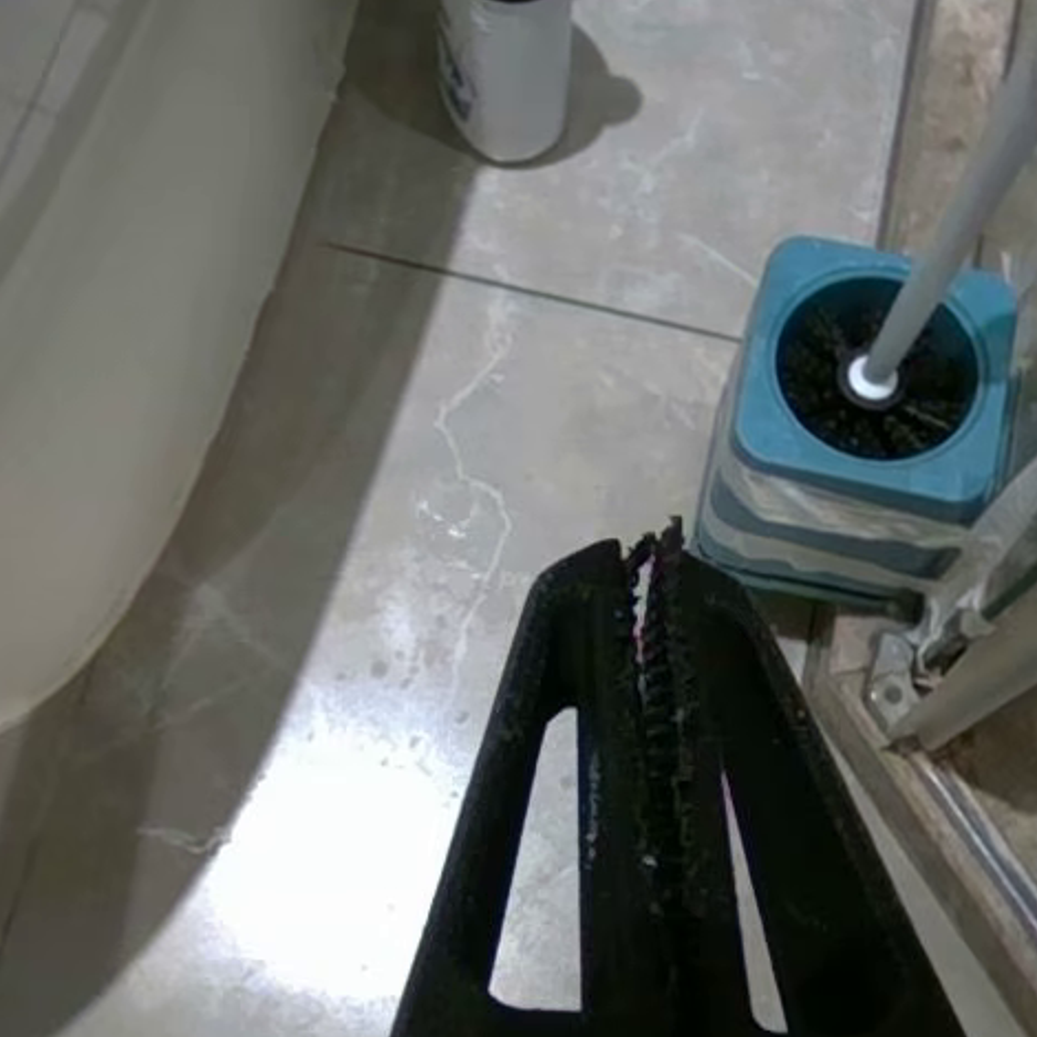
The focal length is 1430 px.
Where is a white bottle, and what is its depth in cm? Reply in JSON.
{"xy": [508, 1], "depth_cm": 61.4}
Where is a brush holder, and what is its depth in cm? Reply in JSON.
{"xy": [874, 393], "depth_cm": 53.5}
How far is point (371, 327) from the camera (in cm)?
70.0
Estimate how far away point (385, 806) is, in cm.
63.9
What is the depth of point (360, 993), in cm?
61.6
